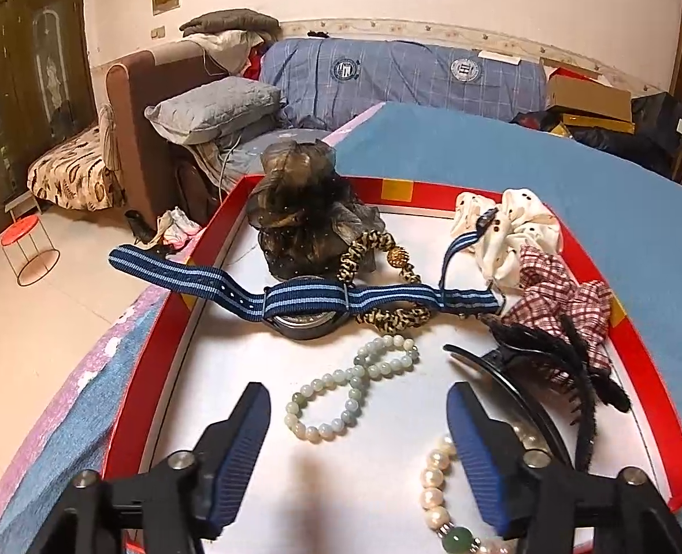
Comparing the spot at pixel (565, 127) with the spot at pixel (277, 255), the object at greater depth is the spot at pixel (565, 127).
The spot at pixel (111, 413) lies at roughly 0.148 m from the camera.
The distance from the camera to the spot at pixel (556, 70) is 1.181 m.
The spot at pixel (625, 388) appears at a camera distance of 0.153 m.
In terms of distance to the camera, between the spot at pixel (418, 255) and the spot at pixel (497, 436) the larger belongs to the spot at pixel (418, 255).
